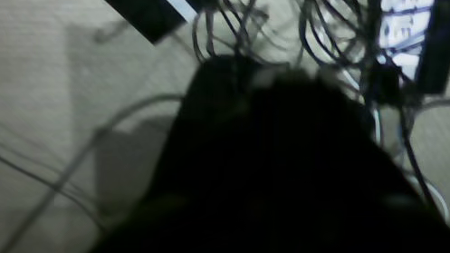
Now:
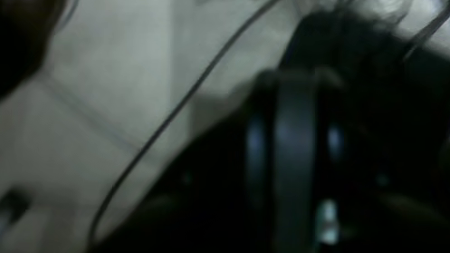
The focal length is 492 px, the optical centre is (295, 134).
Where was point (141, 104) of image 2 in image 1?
[43, 138]
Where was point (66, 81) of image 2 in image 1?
out of view
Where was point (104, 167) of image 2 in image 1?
[5, 199]
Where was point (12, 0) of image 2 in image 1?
out of view
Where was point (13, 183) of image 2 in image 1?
out of view
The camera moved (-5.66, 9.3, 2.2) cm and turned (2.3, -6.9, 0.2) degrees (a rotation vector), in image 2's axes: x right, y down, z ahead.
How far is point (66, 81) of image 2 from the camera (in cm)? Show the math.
Same point in image 1: out of view, so can't triangulate
Depth by eye ~ 80.8 cm
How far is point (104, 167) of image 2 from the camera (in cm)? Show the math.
Same point in image 1: (5, 199)
Lens distortion: small
With the camera's turn undone = (5, 199) rotated by (-2.3, 6.9, -0.2) degrees = (79, 216)
Shift in y = 216 - 167 = 49 px
Pixels from centre = 216 - 134 = 82 px
Depth = (focal length * move down - pixels from centre * move ahead) / shift = (492 * 9.3 - 82 * 2.2) / 49 = (4575.6 - 180.4) / 49 = 4395.2 / 49 = 89.7 cm
